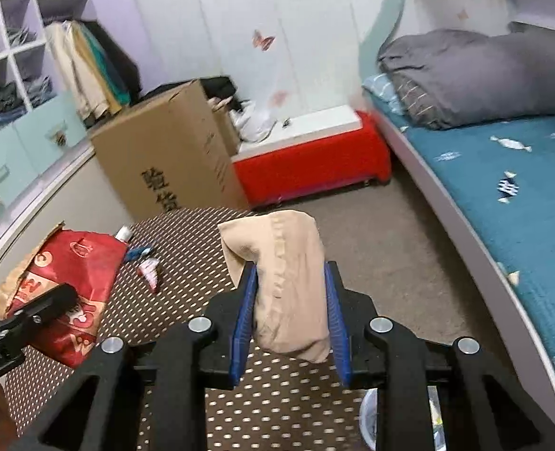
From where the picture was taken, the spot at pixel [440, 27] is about 48.4 inches away.
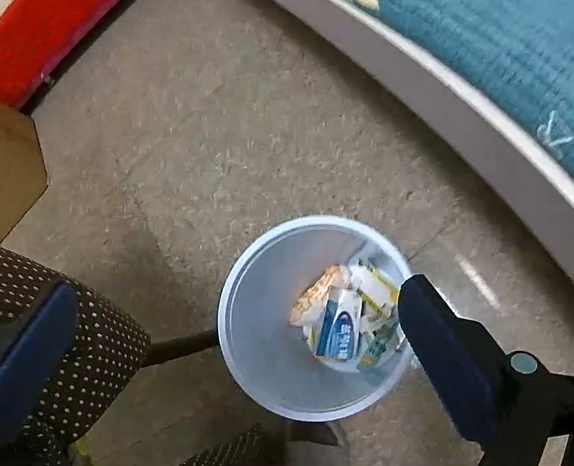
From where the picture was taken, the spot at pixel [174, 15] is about 42.1 inches away.
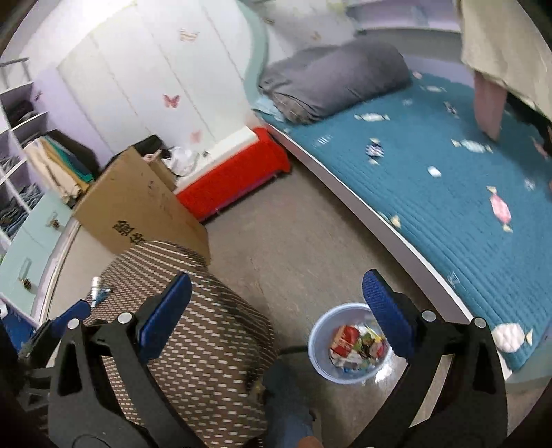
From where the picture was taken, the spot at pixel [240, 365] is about 6.9 inches away.
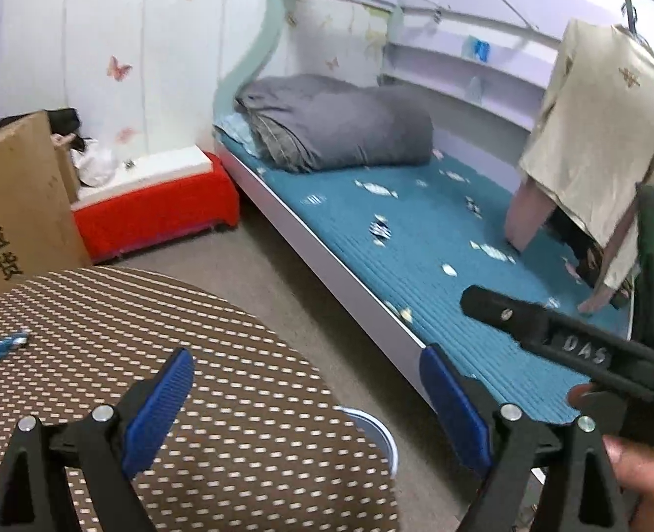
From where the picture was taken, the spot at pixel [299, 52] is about 56.3 inches away.
